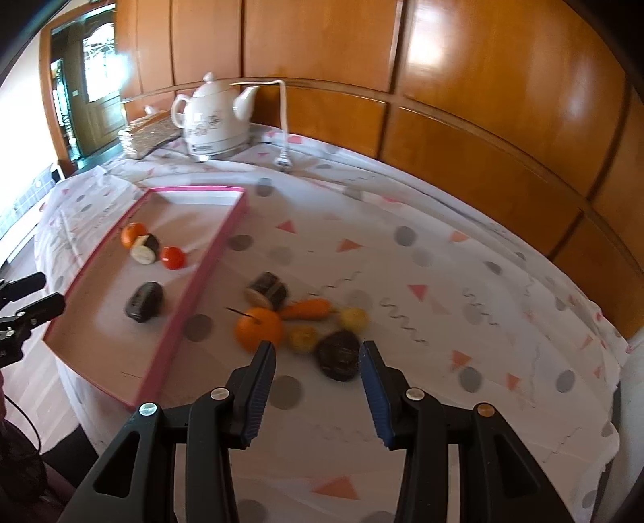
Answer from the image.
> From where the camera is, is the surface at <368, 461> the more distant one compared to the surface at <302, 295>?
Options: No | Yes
No
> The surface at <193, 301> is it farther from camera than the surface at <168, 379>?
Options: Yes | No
Yes
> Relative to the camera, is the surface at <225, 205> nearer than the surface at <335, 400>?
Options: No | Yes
No
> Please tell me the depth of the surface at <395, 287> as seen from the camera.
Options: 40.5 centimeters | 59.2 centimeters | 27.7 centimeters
27.7 centimeters
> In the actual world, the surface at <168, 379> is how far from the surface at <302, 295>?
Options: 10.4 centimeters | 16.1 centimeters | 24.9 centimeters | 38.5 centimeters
16.1 centimeters
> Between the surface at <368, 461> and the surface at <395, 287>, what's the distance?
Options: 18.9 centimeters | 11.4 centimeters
18.9 centimeters
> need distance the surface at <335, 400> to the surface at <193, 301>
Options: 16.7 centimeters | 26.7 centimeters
16.7 centimeters
